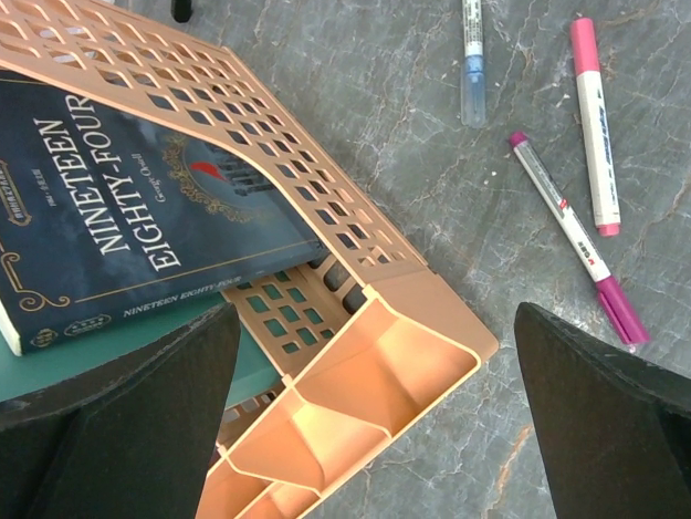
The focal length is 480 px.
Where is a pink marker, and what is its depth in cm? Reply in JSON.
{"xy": [607, 217], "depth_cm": 26.5}
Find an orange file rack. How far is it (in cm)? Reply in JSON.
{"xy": [386, 346], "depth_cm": 34.8}
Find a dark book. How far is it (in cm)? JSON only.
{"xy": [112, 219], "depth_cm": 24.0}
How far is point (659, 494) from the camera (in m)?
0.072
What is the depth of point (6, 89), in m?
0.243
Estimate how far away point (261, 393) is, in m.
0.301
